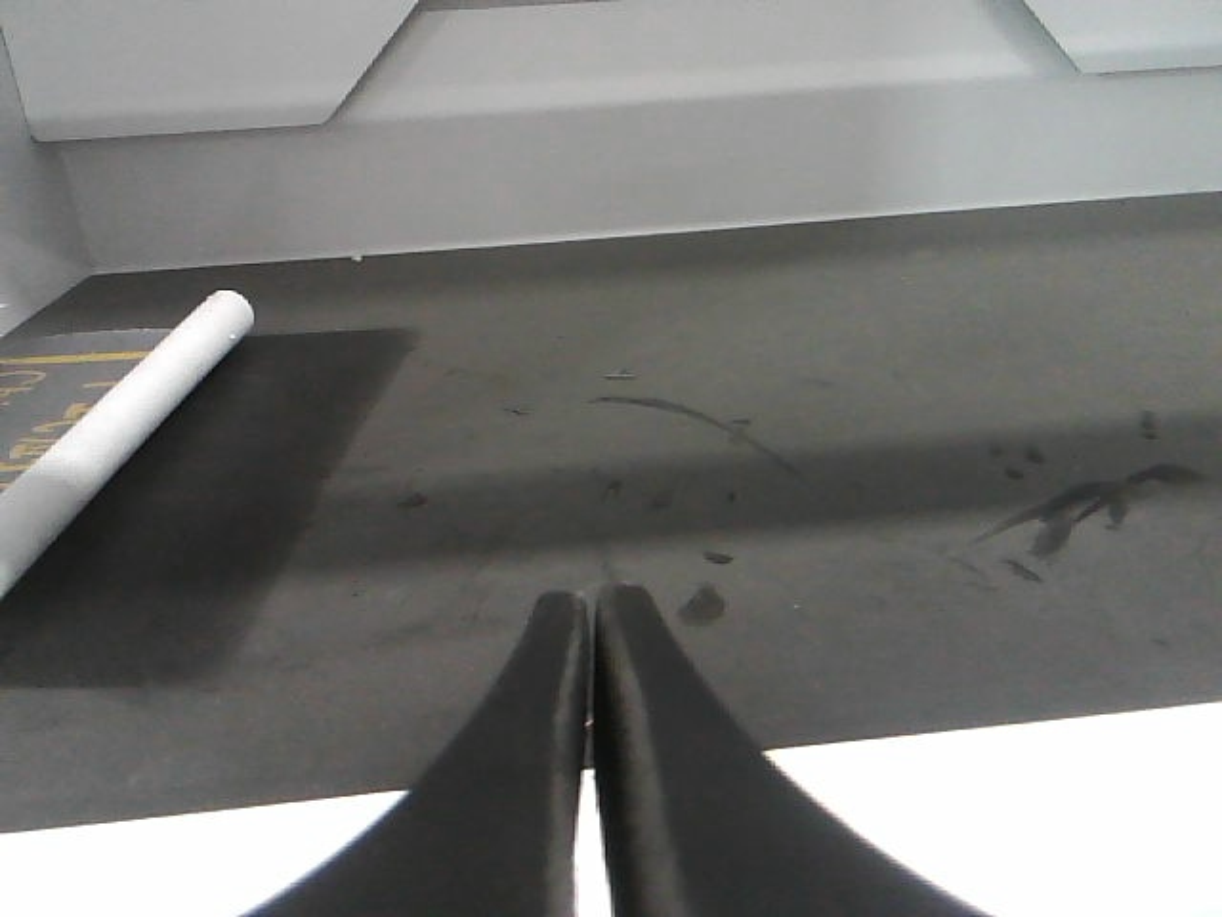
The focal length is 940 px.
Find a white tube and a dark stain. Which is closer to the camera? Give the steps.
White tube: at (48, 495), depth ≈ 46.0 cm
Dark stain: at (701, 610), depth ≈ 39.3 cm
Comparison: 39.3 < 46.0
Closer to the camera: dark stain
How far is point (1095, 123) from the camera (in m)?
0.980
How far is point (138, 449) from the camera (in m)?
0.570
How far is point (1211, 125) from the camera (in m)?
0.992
